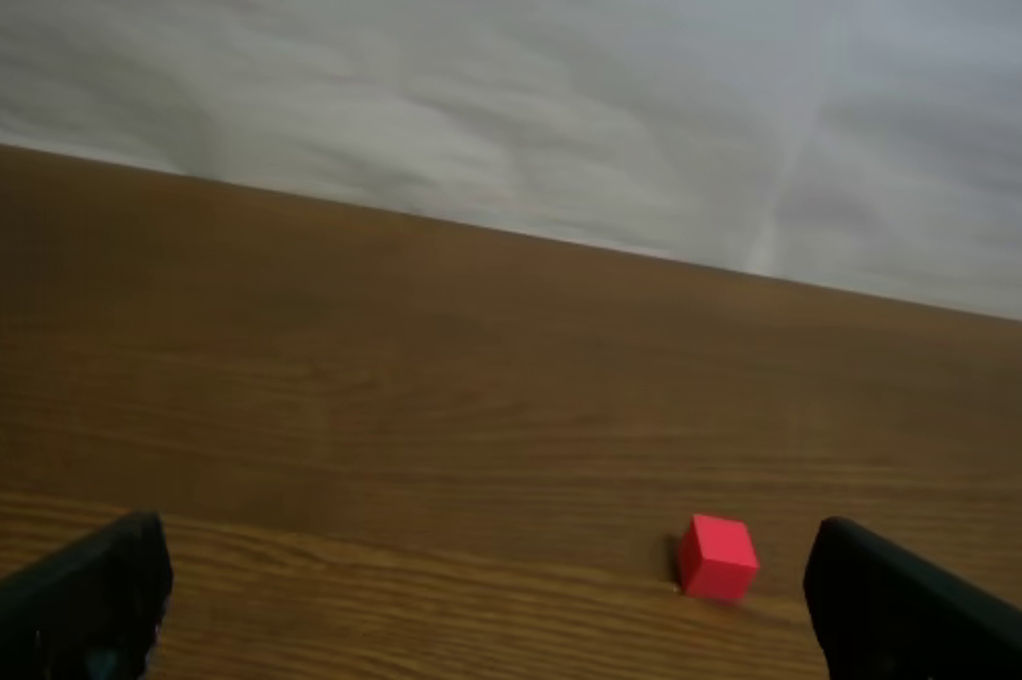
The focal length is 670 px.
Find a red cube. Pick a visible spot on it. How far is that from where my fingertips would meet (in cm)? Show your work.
Where the fingertips would meet: at (480, 558), depth ≈ 9.6 cm
Red cube: at (719, 560), depth ≈ 29.9 cm
Forward = object depth - fingertip depth = 29.9 - 9.6 = 20.3 cm
Right of the fingertips ≈ 10.9 cm
Down from the fingertips ≈ 7.6 cm
Distance = sqrt(forward^2 + right^2 + down^2) = sqrt(20.3^2 + 10.9^2 + 7.6^2) = 24.3 cm
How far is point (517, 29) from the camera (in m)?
0.557
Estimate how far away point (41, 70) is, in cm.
59.3
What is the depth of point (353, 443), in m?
0.359
